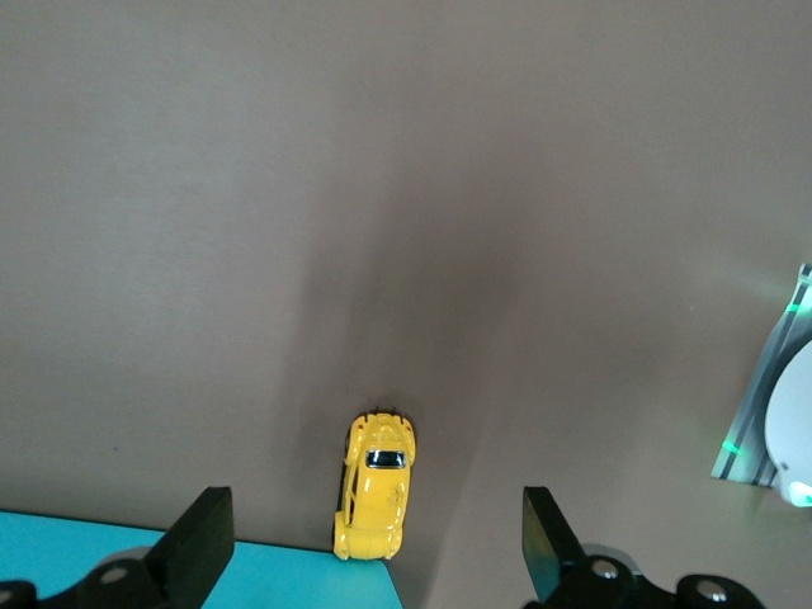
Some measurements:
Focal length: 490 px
[request] check: width of the yellow beetle car seen at (382, 447) < 3cm? (Y/N)
[reply] N
[request] Can u tell how long the yellow beetle car seen at (382, 447) is
Use a full sentence.
[reply] The maximum extent of the yellow beetle car seen at (382, 447) is roughly 10.2cm.
[request] depth from camera for the yellow beetle car seen at (382, 447)
Use a full sentence.
[reply] The camera's distance to the yellow beetle car seen at (382, 447) comes out to 31.1cm.
